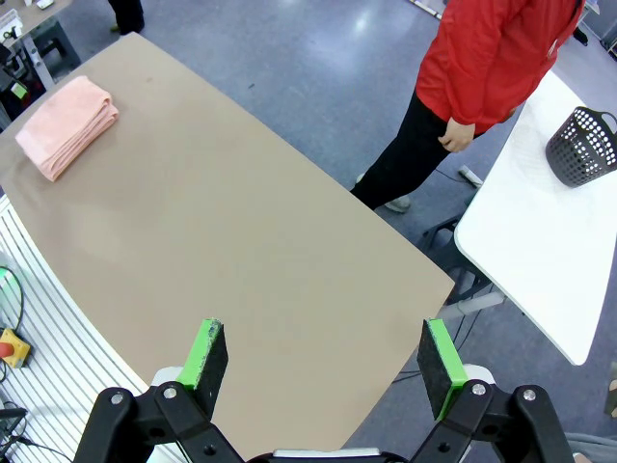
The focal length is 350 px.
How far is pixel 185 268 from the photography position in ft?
2.208

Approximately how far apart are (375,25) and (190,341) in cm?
266.7

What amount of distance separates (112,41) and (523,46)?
2.460 metres

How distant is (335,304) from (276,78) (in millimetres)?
1724

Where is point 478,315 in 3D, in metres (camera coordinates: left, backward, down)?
(-0.912, -1.699, 0.417)

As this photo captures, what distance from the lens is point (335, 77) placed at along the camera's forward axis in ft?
6.791

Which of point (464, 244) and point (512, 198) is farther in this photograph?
point (512, 198)

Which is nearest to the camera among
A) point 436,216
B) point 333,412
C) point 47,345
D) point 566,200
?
point 333,412

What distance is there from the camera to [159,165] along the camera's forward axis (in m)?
0.740

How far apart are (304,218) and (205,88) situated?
446 mm

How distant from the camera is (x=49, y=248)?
2.074 ft

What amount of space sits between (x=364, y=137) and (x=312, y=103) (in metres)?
0.369

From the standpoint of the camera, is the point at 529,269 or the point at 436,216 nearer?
the point at 529,269

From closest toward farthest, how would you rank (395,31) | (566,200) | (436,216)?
(566,200), (436,216), (395,31)

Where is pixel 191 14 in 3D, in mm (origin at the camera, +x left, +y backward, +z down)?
(872, -2104, -1650)

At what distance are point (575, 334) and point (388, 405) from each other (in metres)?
1.019

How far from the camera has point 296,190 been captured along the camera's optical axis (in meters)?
0.770

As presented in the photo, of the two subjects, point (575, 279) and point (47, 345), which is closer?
point (47, 345)

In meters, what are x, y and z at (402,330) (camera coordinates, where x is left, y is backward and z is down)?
(-0.196, -0.701, 0.194)

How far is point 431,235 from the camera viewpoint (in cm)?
174.2

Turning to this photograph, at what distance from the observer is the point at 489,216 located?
2.770 ft

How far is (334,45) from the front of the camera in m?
2.184

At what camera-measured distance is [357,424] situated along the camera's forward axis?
621mm
